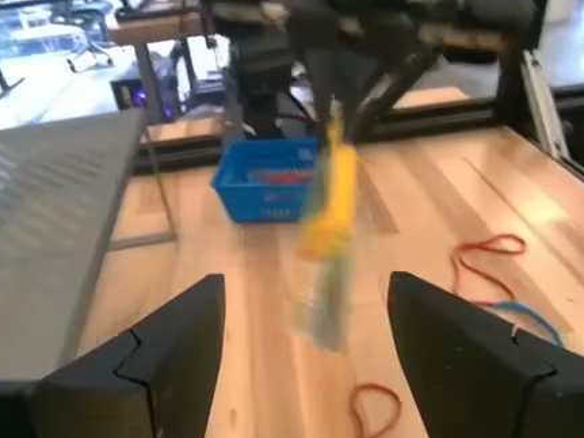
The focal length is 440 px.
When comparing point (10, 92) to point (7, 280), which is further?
point (10, 92)

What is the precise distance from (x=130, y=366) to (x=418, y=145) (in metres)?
0.625

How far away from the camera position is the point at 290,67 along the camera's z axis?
1.871 feet

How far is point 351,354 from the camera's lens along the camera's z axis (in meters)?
0.351

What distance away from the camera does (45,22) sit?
3.609 metres

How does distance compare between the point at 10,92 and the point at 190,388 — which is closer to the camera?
the point at 190,388

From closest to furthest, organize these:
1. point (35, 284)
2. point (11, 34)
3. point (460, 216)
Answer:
point (35, 284)
point (460, 216)
point (11, 34)

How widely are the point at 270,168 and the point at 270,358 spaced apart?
28.6cm

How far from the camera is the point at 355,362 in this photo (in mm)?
345

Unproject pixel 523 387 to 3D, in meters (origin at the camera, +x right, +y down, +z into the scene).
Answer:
(0.031, 0.023, 0.061)

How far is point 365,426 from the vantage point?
0.302 meters

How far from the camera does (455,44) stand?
252 millimetres

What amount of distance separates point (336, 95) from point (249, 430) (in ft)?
0.758

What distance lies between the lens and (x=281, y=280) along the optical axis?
43.1 centimetres

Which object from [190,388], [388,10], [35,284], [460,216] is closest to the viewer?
[190,388]

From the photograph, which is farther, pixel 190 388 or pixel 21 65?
pixel 21 65

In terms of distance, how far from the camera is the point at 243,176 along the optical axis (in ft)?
1.875

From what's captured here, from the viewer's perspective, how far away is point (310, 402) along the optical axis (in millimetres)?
320

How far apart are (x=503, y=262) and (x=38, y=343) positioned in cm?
39.3

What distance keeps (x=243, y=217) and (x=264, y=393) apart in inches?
8.90

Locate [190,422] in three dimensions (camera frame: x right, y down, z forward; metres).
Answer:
(-0.018, 0.035, 0.075)

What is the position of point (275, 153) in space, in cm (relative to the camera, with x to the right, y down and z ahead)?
(-2.2, -8.4, 56.7)

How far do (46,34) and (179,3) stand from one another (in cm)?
241.4
